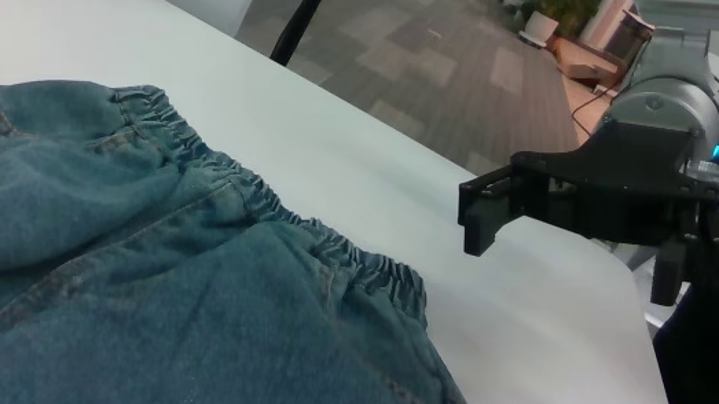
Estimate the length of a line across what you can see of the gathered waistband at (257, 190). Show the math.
Physical size ≈ 22.2 cm
Endpoints: (116, 89), (423, 308)
Apparent size = √((423 - 116)² + (308 - 89)²) = 377 px
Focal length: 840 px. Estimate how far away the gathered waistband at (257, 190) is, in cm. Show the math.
Distance = focal length · physical size / apparent size = 840 · 22.2 / 377 = 49.5 cm
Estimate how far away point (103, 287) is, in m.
0.371
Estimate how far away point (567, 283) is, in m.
0.631
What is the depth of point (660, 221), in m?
0.328
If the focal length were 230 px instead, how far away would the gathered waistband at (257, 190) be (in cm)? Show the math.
Distance = focal length · physical size / apparent size = 230 · 22.2 / 377 = 13.5 cm
